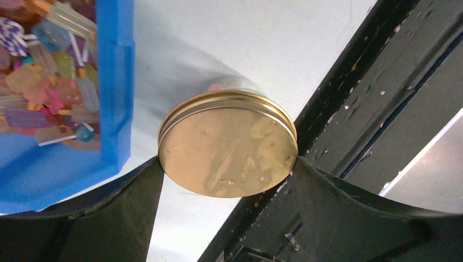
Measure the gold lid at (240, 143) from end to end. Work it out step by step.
Physical size: about 7.5 cm
Endpoints: (159, 149), (296, 139)
Size in pixels = sqrt((296 - 159)^2 + (149 - 139)^2) = 137 px
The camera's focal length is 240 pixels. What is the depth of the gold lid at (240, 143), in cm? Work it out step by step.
Distance = focal length * physical size / size in pixels = 240 * 7.5 / 137 = 13.1 cm
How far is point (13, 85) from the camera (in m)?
0.189
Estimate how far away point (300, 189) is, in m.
0.128
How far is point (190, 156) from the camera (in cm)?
13.2
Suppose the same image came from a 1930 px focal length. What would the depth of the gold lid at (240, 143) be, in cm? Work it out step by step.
Distance = focal length * physical size / size in pixels = 1930 * 7.5 / 137 = 105.7 cm
